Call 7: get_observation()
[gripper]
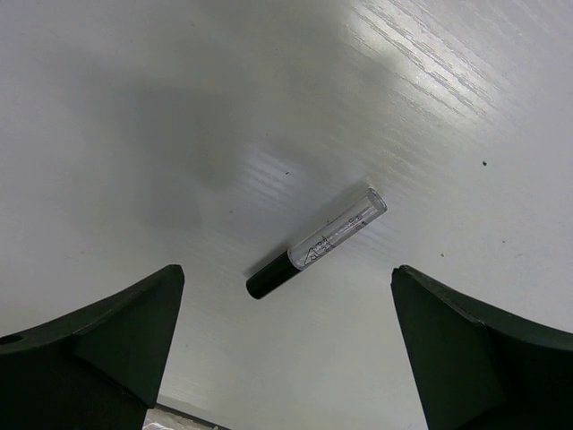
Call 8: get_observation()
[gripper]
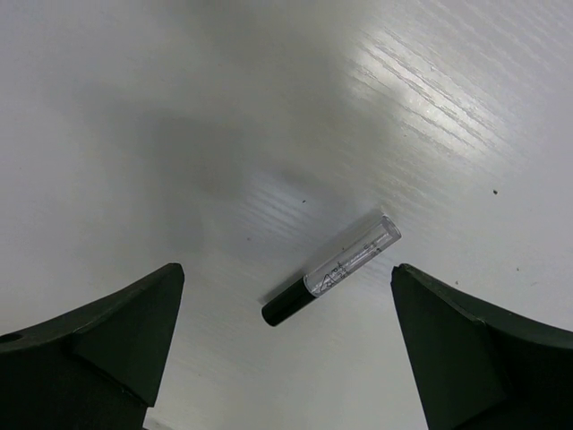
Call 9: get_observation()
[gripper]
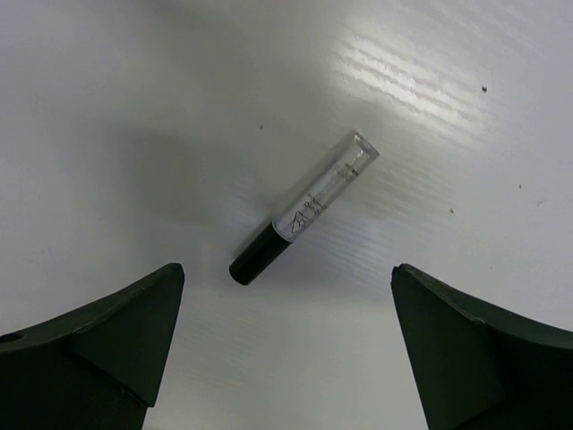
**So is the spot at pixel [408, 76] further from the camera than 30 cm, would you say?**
no

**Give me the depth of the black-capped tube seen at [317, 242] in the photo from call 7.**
Somewhere near 18.2 cm.

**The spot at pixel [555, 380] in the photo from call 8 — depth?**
The camera is 5.9 cm from the spot at pixel [555, 380] in the photo from call 8.

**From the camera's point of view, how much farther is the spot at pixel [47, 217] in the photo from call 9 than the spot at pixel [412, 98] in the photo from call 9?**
That's about 2.8 cm.

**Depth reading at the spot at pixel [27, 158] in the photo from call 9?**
Close to 16.1 cm.

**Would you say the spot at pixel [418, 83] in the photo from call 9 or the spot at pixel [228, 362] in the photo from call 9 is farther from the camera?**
It's the spot at pixel [228, 362] in the photo from call 9.

